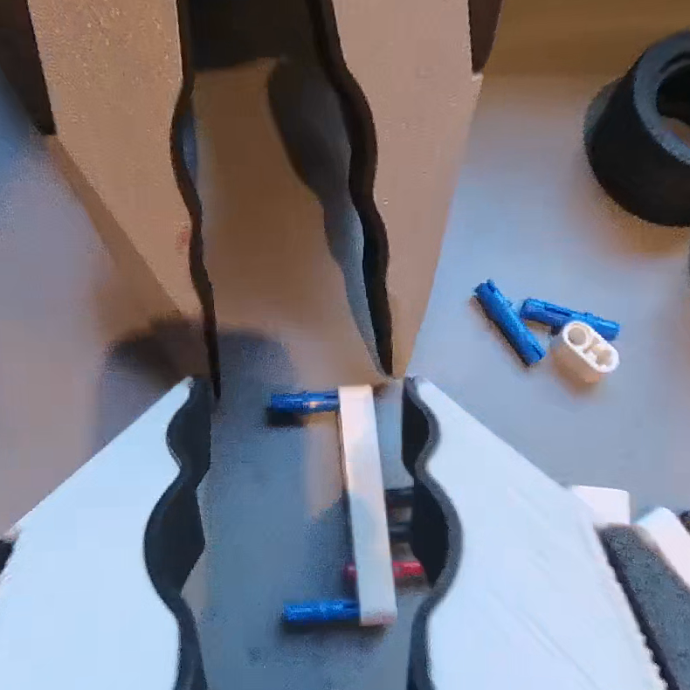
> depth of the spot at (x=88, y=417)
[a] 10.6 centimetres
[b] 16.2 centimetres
[b] 16.2 centimetres
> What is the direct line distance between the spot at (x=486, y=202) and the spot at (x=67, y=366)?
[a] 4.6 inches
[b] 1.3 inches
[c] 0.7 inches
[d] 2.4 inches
[a] 4.6 inches
